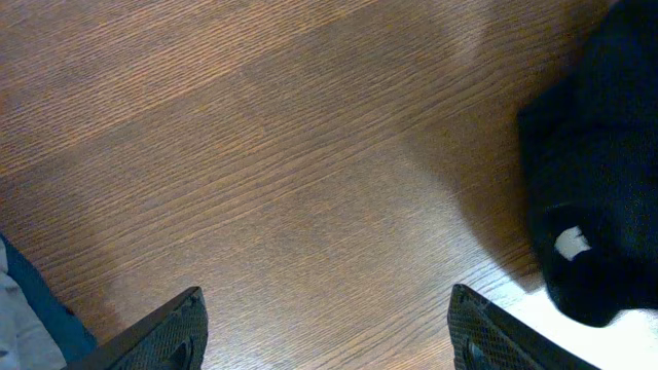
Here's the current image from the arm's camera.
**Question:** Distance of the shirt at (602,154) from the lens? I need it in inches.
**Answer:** Around 9.6 in

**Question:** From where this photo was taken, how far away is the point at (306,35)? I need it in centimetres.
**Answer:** Around 25.2 cm

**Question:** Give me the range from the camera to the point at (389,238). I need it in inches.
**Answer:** Around 11.0 in

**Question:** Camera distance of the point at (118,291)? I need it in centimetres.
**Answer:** Around 26.3 cm

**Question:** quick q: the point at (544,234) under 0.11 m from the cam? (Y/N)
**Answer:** N

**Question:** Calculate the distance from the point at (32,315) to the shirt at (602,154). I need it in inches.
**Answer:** Around 16.4 in

